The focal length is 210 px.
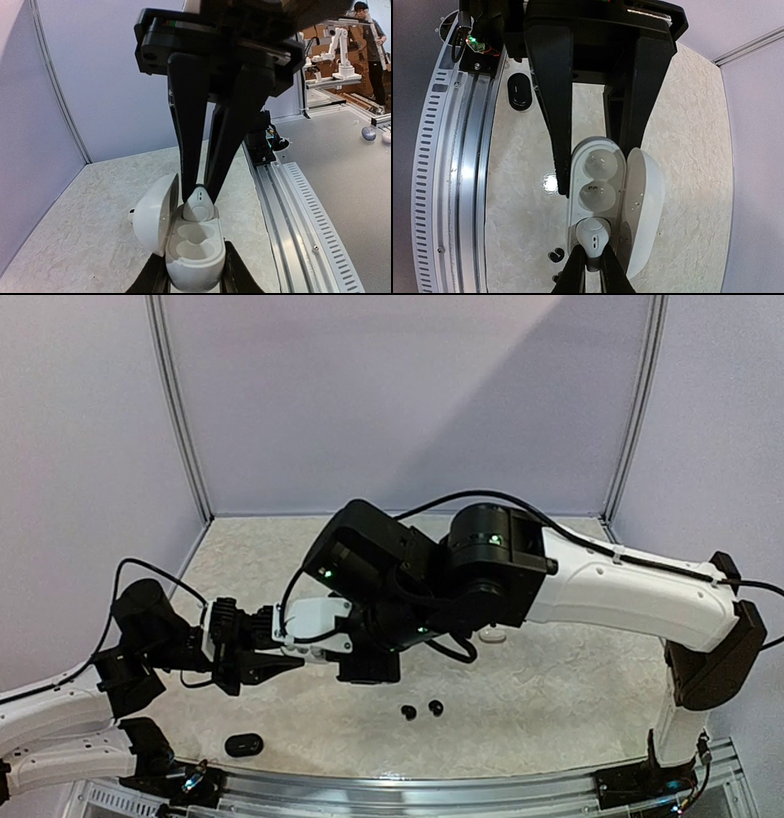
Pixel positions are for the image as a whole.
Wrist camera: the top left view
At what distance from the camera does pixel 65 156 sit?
0.817 metres

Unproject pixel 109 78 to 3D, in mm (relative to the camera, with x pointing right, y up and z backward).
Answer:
(-350, 271, -781)

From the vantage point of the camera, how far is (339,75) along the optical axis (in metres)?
1.061

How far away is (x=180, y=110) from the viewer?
0.099 meters

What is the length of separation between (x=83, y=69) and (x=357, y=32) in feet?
13.748

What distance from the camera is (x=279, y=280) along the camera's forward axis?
10.27 inches

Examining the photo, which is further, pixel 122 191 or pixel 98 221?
pixel 122 191

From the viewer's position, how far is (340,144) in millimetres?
531

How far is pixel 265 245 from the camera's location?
33.2cm

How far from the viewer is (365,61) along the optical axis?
101.36 inches

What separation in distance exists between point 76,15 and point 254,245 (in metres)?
1.002

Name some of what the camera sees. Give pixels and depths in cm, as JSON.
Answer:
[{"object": "white charging case", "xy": [195, 255], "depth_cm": 7.0}]

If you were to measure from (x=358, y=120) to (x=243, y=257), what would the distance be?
2.222 feet

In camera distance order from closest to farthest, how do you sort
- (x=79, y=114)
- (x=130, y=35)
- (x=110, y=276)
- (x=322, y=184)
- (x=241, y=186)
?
1. (x=110, y=276)
2. (x=322, y=184)
3. (x=241, y=186)
4. (x=130, y=35)
5. (x=79, y=114)

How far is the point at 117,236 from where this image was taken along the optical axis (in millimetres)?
442

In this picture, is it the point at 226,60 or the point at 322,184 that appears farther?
the point at 322,184

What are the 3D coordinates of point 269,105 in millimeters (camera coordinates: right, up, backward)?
(307, 155, -797)

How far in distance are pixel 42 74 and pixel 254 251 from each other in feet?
3.302
